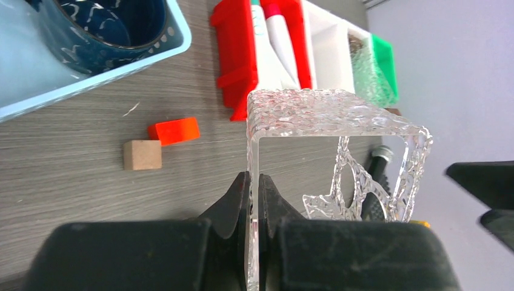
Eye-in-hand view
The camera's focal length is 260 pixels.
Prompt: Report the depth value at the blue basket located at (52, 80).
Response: 24 cm

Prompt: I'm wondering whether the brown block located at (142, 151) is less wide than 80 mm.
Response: yes

